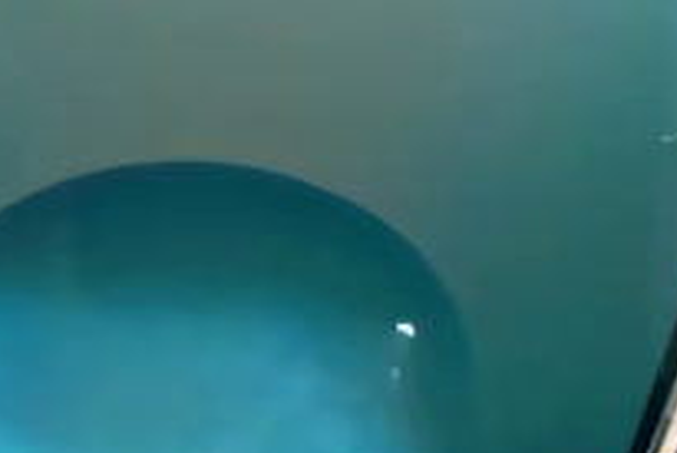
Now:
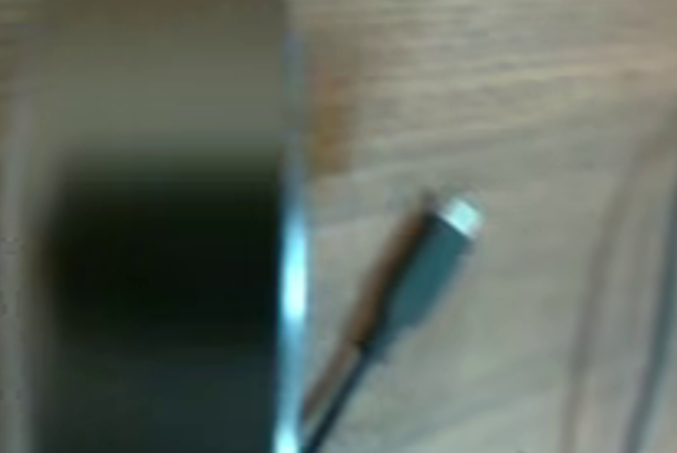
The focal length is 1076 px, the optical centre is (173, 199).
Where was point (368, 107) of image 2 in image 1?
hidden
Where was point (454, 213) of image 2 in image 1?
hidden
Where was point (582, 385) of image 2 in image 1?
hidden
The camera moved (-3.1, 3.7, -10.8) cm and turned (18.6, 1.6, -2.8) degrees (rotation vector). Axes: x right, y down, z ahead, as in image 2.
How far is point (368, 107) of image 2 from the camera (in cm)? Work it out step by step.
Same point in image 1: hidden, so can't triangulate
Depth by eye ≈ 21.5 cm
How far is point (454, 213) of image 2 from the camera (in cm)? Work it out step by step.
Same point in image 1: hidden, so can't triangulate
Depth by eye ≈ 24.2 cm
